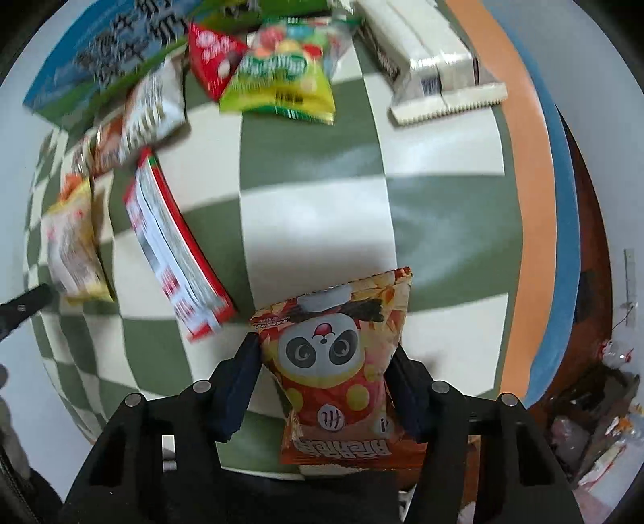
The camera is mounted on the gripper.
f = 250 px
Could you work out the distance between the red-and-white packet at pixel (172, 249) and the green candy bag at pixel (281, 77)? Give it in mm. Roughly is fine. Reply in plain English.
Somewhere around 115 mm.

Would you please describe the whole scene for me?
Several colourful packages are spread around a table with a green and white checkered surface, seen from above through a wide-angle lens. Two black gripper fingers reach in from the bottom edge, on either side of a bag with a cartoon panda. The right side of the table has curved orange and blue bands, and there is some clutter beyond it.

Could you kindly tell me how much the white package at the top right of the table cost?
I'm sorry, but I can't tell its price from the photo.

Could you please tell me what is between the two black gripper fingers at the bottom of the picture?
A snack bag with a cartoon panda

